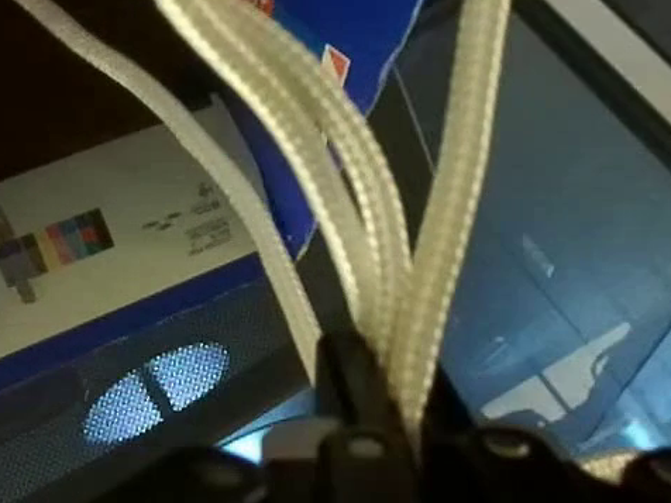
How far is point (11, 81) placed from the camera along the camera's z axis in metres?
0.36

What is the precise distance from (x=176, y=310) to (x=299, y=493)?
249 millimetres

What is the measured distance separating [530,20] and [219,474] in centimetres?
265.9

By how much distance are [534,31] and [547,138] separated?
0.31 metres

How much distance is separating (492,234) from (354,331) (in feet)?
10.73

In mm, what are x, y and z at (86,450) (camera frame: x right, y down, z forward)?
(-155, 124, 629)

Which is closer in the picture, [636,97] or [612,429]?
[636,97]

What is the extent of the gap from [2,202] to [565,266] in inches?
112.71

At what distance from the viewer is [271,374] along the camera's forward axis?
26.27 inches

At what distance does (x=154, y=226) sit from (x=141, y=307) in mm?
30

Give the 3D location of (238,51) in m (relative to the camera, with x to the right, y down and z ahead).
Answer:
(-0.014, -0.029, 0.152)

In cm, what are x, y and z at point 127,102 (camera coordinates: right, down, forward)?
(-7.7, -5.5, 37.4)

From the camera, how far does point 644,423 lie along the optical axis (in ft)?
10.32

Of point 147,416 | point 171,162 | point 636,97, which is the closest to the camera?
point 171,162

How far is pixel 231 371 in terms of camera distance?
2.164ft

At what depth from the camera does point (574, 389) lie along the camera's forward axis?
3.36m

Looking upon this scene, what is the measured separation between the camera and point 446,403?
0.15 meters

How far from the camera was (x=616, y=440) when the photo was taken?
331.7 centimetres

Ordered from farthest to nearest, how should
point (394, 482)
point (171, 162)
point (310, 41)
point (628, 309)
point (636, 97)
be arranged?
point (628, 309), point (636, 97), point (171, 162), point (310, 41), point (394, 482)

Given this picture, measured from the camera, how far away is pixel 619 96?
252.3 cm

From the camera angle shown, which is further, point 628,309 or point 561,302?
point 561,302

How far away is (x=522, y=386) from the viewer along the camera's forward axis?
3468mm

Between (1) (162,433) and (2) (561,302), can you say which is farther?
(2) (561,302)
